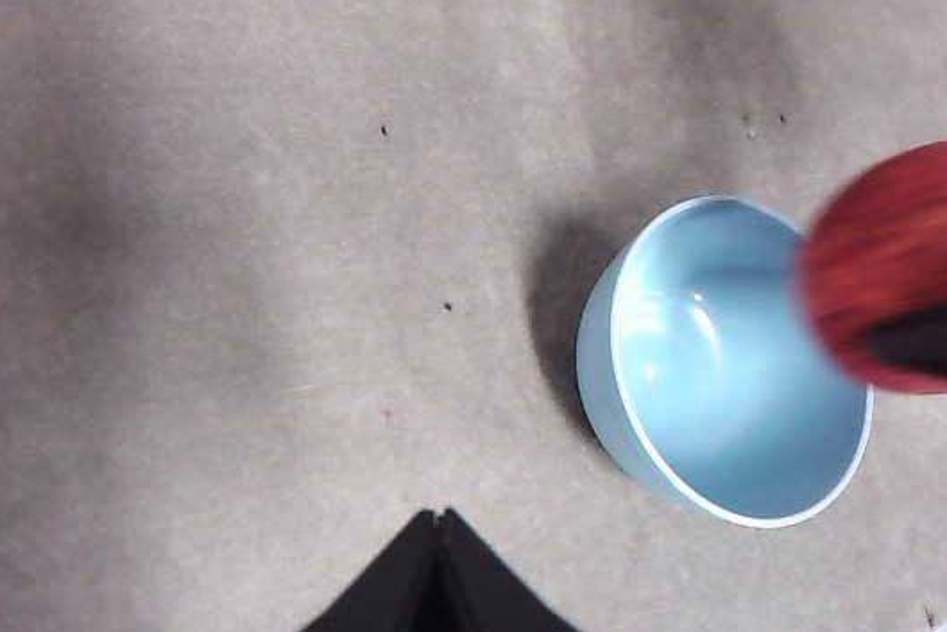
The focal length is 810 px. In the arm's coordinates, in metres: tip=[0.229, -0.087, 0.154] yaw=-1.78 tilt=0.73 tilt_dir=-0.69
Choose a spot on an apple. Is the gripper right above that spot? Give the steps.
Apple: pixel (906, 262)
Spot straight below the gripper: (265, 570)
Error right in the image ≈ 0.140 m
Error up in the image ≈ 0.075 m
Image right, in the arm's axes = (cos(yaw), sin(yaw)) = (cos(-1.78), sin(-1.78)) = (-0.208, -0.978)
Image up, in the arm's axes = (-sin(yaw), cos(yaw)) = (0.978, -0.208)
Move = error right × image right + error up × image up = 0.140 × (-0.208, -0.978) + 0.075 × (0.978, -0.208) = (0.044, -0.153) m
Target = tip + move = (0.229, -0.087) + (0.044, -0.153) = (0.273, -0.240) m
Distance to move = √(0.044² + (-0.153)²) = 0.159 m
Lined up (within 0.02 m)? 0.159 ≥ 0.02, so no
